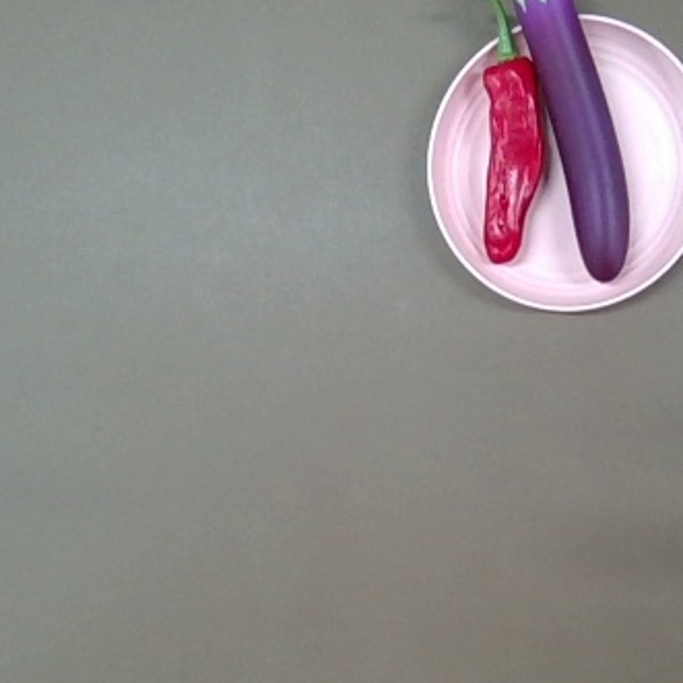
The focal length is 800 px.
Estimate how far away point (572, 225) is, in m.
0.58
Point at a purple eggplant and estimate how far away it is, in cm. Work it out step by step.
Pixel: (545, 5)
Edge pixels: (549, 114), (605, 99)
Span in pixels = √((605 - 549)² + (114 - 99)²) = 58 px
Real span ≈ 3.7 cm
Depth = focal length × real span / span in pixels = 800 × 3.7 / 58 = 51.0 cm
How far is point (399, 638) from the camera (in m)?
0.65
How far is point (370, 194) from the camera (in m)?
0.59
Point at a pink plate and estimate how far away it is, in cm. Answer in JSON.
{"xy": [659, 112], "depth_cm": 55.7}
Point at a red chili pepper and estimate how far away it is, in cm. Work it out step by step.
Pixel: (518, 153)
Edge pixels: (506, 15), (517, 250)
Span in pixels = √((517 - 506)² + (250 - 15)²) = 235 px
Real span ≈ 15.4 cm
Depth = focal length × real span / span in pixels = 800 × 15.4 / 235 = 52.4 cm
